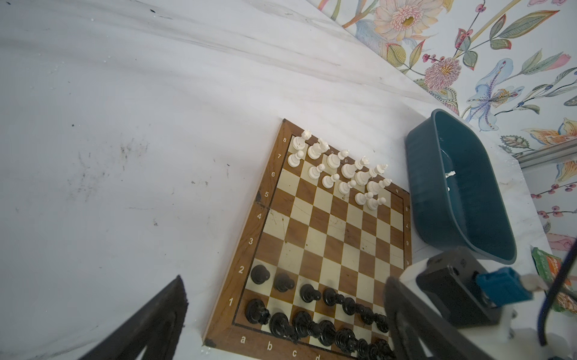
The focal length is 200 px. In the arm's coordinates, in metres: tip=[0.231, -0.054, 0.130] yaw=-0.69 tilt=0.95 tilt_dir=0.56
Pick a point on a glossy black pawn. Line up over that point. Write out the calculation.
Glossy black pawn: pixel (259, 274)
Where the gripper would land: (234, 281)
Gap right in the image ≈ 0.022 m
Gap up in the image ≈ 0.005 m
Image right, in the arm's axes = (cos(yaw), sin(yaw)) = (cos(-0.69), sin(-0.69)) = (0.771, -0.637)
Image up, in the arm's axes = (-sin(yaw), cos(yaw)) = (0.637, 0.771)
Move = gap right * image right + gap up * image up = 0.022 * (0.771, -0.637) + 0.005 * (0.637, 0.771) = (0.020, -0.010) m
Goal = tip + move = (0.231, -0.054) + (0.020, -0.010) = (0.251, -0.064) m
Distance to move = sqrt(0.020^2 + (-0.010)^2) = 0.022 m
Already lined up (within 0.02 m)? 0.022 >= 0.02, so no
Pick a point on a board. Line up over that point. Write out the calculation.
Board: pixel (339, 245)
Where the gripper would land: (234, 281)
Gap right in the image ≈ 0.123 m
Gap up in the image ≈ 0.034 m
Image right, in the arm's axes = (cos(yaw), sin(yaw)) = (cos(-0.69), sin(-0.69)) = (0.771, -0.637)
Image up, in the arm's axes = (-sin(yaw), cos(yaw)) = (0.637, 0.771)
Move = gap right * image right + gap up * image up = 0.123 * (0.771, -0.637) + 0.034 * (0.637, 0.771) = (0.116, -0.052) m
Goal = tip + move = (0.231, -0.054) + (0.116, -0.052) = (0.347, -0.106) m
Distance to move = sqrt(0.116^2 + (-0.052)^2) = 0.127 m
Already lined up (within 0.02 m)? 0.127 >= 0.02, so no
